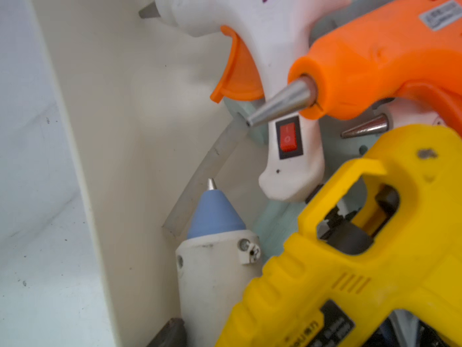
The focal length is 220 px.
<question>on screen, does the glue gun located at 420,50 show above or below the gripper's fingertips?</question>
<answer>Above.</answer>
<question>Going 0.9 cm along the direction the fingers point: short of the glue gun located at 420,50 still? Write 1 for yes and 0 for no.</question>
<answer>1</answer>
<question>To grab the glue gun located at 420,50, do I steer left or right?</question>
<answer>Right.</answer>
